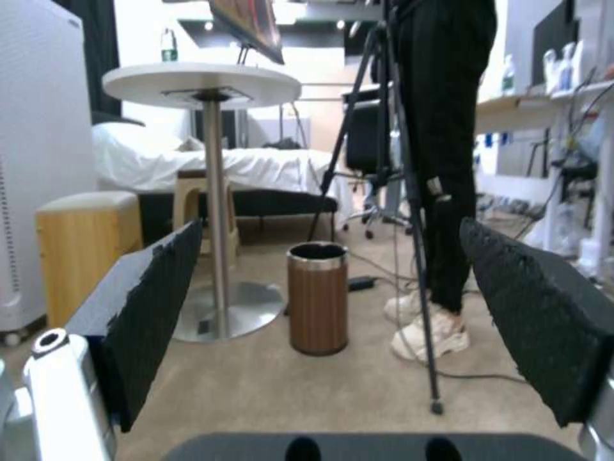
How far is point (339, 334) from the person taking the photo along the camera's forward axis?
1064 mm

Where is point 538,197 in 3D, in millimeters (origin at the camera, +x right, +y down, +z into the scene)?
(1624, -175, 2166)

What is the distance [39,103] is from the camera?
124.8 cm

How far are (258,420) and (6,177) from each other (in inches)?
44.49

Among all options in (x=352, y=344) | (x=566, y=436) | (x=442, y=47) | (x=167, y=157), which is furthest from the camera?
(x=167, y=157)

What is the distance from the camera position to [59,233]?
3.257ft

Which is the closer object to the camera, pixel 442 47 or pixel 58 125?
pixel 442 47

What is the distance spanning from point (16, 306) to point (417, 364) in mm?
1439

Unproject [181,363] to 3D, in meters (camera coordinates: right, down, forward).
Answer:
(-0.416, 0.327, 1.015)

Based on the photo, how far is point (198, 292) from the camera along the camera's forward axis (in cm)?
150.8

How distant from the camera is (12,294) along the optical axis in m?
1.124

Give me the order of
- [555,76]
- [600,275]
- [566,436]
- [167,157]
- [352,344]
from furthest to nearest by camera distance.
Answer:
[167,157] → [555,76] → [600,275] → [352,344] → [566,436]

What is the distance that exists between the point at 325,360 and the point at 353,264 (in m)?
0.974

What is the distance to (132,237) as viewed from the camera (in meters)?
1.189

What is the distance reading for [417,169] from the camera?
1032 millimetres

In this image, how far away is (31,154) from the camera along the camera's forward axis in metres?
1.211

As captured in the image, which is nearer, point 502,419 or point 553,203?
point 502,419

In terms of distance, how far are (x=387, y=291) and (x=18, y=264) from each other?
5.056ft

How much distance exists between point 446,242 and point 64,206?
1.254 meters

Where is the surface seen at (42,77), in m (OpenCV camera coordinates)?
(-1.086, -0.470, 1.257)

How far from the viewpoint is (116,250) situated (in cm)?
105.6

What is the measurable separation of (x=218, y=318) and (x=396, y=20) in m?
1.072

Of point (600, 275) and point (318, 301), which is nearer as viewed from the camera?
point (318, 301)
